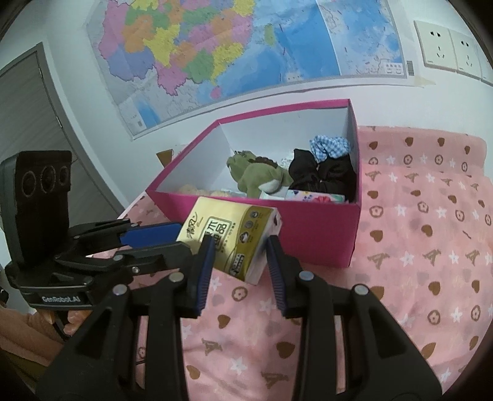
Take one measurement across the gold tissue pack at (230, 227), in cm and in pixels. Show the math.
Actual size ≈ 4.9 cm
Opposite edges: (214, 268), (241, 203)
Size in the image = √((241 - 214)² + (268 - 203)²) = 70 px
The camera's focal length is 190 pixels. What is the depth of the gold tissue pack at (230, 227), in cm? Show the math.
Distance from the camera = focal length × actual size / size in the image = 190 × 4.9 / 70 = 13.3 cm
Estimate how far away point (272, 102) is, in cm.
35.9
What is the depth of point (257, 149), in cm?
42.4
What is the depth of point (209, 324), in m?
0.18
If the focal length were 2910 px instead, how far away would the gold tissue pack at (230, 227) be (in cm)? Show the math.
Distance from the camera = focal length × actual size / size in the image = 2910 × 4.9 / 70 = 203.7 cm
